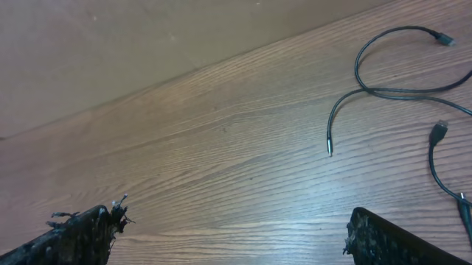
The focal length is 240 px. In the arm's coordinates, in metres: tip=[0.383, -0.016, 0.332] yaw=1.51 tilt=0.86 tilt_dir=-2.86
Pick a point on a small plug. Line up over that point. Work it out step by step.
Small plug: at (440, 129)
Where the gripper would land: (310, 222)
Error right in the image ≈ 0.206 m
Error up in the image ≈ 0.134 m
Image right, in the arm's axes = (cos(yaw), sin(yaw)) = (cos(1.51), sin(1.51)) = (0.061, 0.998)
Image up, in the arm's axes = (-sin(yaw), cos(yaw)) = (-0.998, 0.061)
Move = error right × image right + error up × image up = 0.206 × (0.061, 0.998) + 0.134 × (-0.998, 0.061) = (-0.121, 0.214) m
New position = tip + move = (0.383, -0.016) + (-0.121, 0.214) = (0.262, 0.198) m
Distance to move = √((-0.121)² + 0.214²) = 0.246 m
Lined up before the move (within 0.02 m)? 0.246 ≥ 0.02, so no
